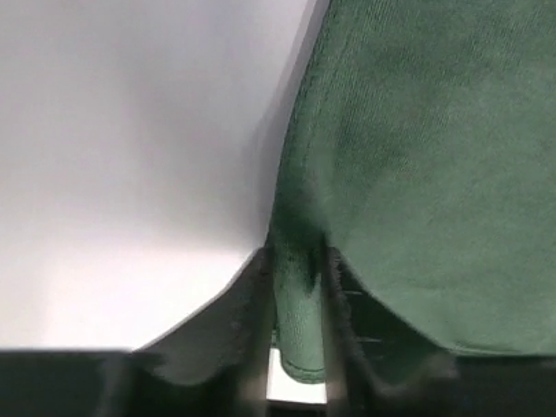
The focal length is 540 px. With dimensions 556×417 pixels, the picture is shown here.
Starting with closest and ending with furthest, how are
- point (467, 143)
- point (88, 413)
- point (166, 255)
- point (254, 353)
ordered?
1. point (88, 413)
2. point (254, 353)
3. point (467, 143)
4. point (166, 255)

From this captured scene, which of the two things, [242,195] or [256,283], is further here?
[242,195]

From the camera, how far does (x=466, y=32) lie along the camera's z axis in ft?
0.37

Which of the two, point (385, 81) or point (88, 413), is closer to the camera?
point (88, 413)

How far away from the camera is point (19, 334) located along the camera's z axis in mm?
180

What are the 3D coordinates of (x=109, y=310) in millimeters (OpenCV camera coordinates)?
(-54, 32, 174)

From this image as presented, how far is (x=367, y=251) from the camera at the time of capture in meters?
0.16

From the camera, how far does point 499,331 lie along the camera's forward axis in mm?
184

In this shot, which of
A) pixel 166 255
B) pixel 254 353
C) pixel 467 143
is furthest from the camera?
pixel 166 255

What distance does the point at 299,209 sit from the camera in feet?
0.47

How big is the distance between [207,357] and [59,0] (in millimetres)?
78

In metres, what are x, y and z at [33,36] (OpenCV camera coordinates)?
(-0.051, -0.036, 0.112)

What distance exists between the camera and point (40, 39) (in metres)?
0.11

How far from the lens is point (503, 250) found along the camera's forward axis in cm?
15.7

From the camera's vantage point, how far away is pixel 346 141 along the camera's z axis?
0.430 feet

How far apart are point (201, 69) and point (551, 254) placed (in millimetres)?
117

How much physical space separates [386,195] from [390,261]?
0.03 m

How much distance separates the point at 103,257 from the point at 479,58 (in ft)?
0.38

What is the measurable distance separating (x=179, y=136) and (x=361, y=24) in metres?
0.05

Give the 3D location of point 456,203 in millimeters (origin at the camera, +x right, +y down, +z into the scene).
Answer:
(49, -2, 145)

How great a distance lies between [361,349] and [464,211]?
7.9 centimetres

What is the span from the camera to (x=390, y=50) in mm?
115

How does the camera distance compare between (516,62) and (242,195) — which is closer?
(516,62)
